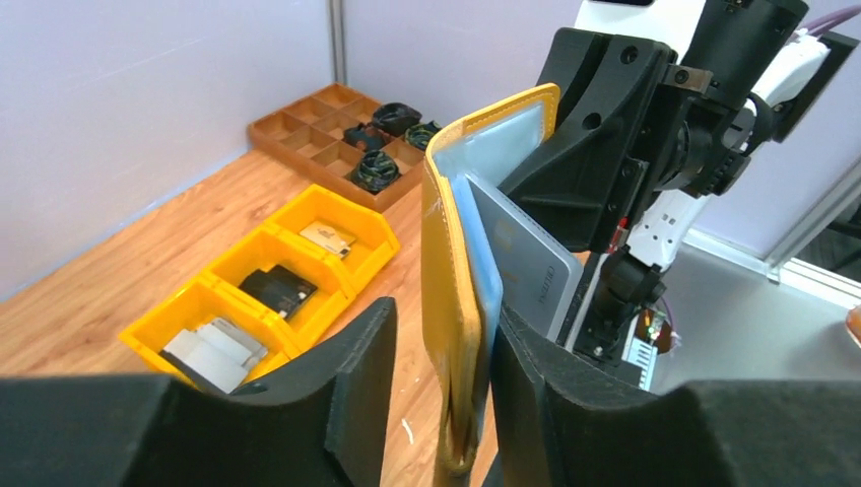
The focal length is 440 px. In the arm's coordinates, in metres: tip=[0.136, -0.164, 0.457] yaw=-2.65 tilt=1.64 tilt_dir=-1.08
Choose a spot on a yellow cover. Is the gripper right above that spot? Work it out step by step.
Yellow cover: at (453, 330)
Going straight down, the gripper lands at: (436, 302)
Gap right in the image ≈ 0.004 m
Gap up in the image ≈ -0.022 m
Image right, in the arm's axes = (cos(yaw), sin(yaw)) = (cos(-2.65), sin(-2.65)) = (-0.882, -0.472)
Image up, in the arm's axes = (-sin(yaw), cos(yaw)) = (0.472, -0.882)
Move = gap right × image right + gap up × image up = 0.004 × (-0.882, -0.472) + (-0.022) × (0.472, -0.882) = (-0.014, 0.018) m
Target = tip + move = (0.136, -0.164) + (-0.014, 0.018) = (0.122, -0.146) m
Distance to move = √((-0.014)² + 0.018²) = 0.023 m
Lined up (within 0.02 m)? 0.023 ≥ 0.02, so no
